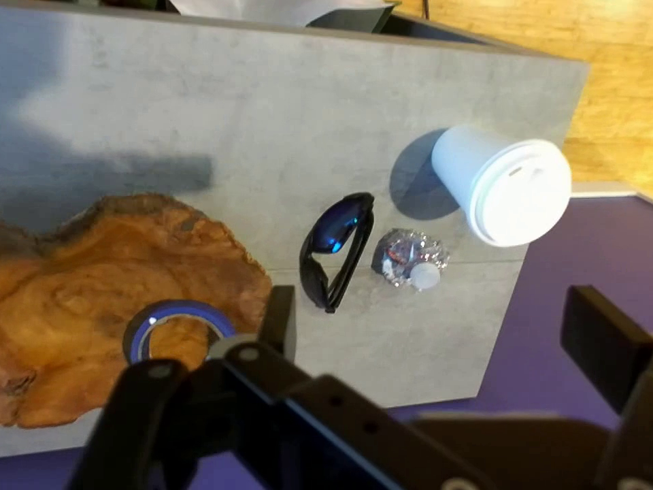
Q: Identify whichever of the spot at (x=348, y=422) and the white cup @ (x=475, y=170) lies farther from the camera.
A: the white cup @ (x=475, y=170)
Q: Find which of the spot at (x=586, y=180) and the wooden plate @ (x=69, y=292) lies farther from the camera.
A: the spot at (x=586, y=180)
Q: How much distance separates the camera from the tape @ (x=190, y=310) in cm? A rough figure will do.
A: 48 cm
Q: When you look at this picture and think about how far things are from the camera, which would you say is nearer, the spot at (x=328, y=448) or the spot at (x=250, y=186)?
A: the spot at (x=328, y=448)
